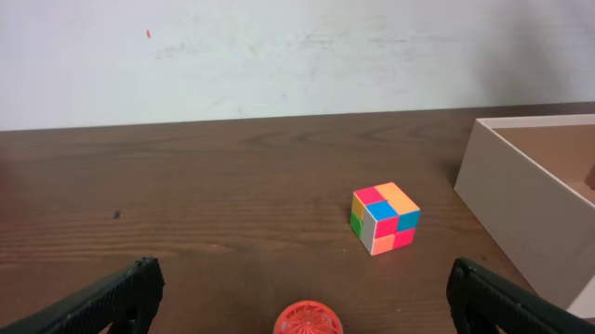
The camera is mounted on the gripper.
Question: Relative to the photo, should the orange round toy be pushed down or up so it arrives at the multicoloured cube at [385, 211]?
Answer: Up.

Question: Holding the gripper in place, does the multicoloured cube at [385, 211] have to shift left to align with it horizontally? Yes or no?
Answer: Yes.

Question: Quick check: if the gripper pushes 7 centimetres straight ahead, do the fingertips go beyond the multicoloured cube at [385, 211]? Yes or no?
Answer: No.

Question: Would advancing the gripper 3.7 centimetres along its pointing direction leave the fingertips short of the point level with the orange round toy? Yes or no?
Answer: Yes.

